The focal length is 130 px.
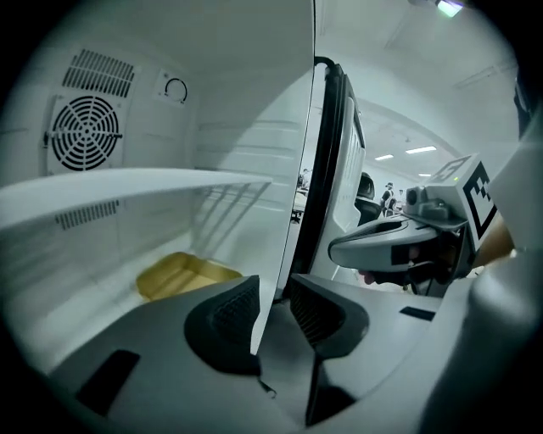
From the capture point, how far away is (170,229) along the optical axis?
0.669 feet

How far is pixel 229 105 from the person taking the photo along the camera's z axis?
0.166 metres

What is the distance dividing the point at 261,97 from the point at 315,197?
181 mm

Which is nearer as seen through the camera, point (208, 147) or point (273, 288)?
point (208, 147)

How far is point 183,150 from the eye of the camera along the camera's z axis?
191 mm

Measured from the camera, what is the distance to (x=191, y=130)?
18.5cm

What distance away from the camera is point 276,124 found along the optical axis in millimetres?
166

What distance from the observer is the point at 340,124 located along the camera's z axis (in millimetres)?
159

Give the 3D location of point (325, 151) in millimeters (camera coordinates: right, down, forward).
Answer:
(79, -99, 175)

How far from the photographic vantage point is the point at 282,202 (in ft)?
0.652

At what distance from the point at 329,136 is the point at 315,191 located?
0.291ft

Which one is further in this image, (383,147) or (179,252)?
(383,147)

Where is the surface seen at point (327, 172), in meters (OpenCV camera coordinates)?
(0.083, -0.067, 0.183)

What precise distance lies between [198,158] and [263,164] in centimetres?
12.4

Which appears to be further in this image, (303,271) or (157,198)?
(303,271)

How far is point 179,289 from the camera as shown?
0.180 m

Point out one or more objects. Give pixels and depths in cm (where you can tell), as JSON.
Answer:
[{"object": "fan vent", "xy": [85, 131]}, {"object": "white shelf", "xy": [128, 191]}, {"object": "shallow yellow container", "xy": [183, 275], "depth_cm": 21.2}]

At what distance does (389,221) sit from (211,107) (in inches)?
12.68
